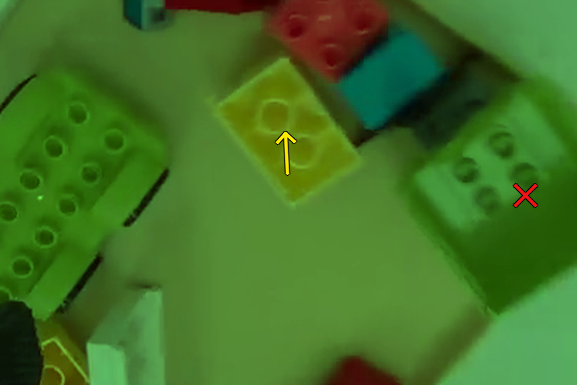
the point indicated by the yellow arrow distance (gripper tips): 5.3 inches
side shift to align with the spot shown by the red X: right by 2.8 inches
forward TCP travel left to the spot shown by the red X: 4.4 inches
